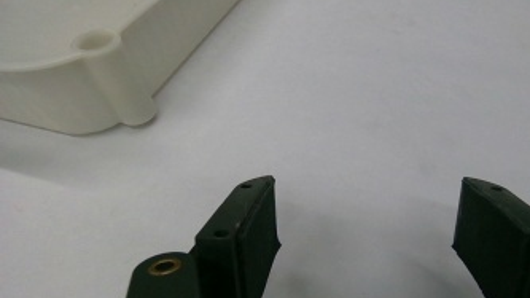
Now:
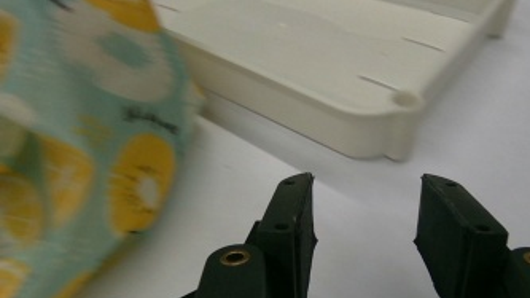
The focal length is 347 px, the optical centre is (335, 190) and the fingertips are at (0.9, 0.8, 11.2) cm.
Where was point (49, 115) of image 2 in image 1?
out of view
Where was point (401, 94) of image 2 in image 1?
[96, 36]
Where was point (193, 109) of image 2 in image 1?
out of view
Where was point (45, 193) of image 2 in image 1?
out of view
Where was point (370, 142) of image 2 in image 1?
[83, 108]
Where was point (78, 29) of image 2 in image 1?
out of view
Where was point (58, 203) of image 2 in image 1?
out of view
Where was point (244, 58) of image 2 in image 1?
out of view
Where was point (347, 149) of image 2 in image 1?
[63, 124]
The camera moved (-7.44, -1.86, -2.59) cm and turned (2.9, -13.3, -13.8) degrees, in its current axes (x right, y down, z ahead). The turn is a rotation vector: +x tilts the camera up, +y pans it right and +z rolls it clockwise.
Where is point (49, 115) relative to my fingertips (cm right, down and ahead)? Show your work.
In image 1: out of view, so can't triangulate
Depth by eye ≈ 12.6 cm
Right of the camera ≈ -10.6 cm
Down from the camera ≈ -2.8 cm
From the fingertips = (right, down, depth) - fingertips = (-10.6, -2.8, 12.6) - (0.9, 0.8, 11.2) = (-11.5, -3.6, 1.4) cm
Between the fingers? no
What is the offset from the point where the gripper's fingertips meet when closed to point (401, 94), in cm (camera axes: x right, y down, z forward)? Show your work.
In image 1: (96, 36)
Lens distortion: small
Corrected for the turn = (96, 36) rotated by (-2.9, 13.3, 13.8) degrees = (237, 35)
Disparity in x = 237 - 401 = -164 px
Pixels from centre = 237 - 335 = -98 px
Depth = (focal length × move right - pixels from centre × move ahead) / disparity = (347 × (-7.44) - (-98) × (-2.59)) / (-164) = (-2581.68 - 253.82) / (-164) = -2835.5 / (-164) = 17.3 cm
Right of the camera = (x - centre x) × depth / focal length = (401 - 335) × 17.3 / 347 = 3.3 cm
Down from the camera = (y - centre y) × depth / focal length = (94 - 190) × 17.3 / 347 = -4.8 cm
From the fingertips = (right, down, depth) - fingertips = (3.3, -4.8, 17.3) - (0.9, 0.8, 11.2) = (2.4, -5.6, 6.1) cm
Between the fingers? no
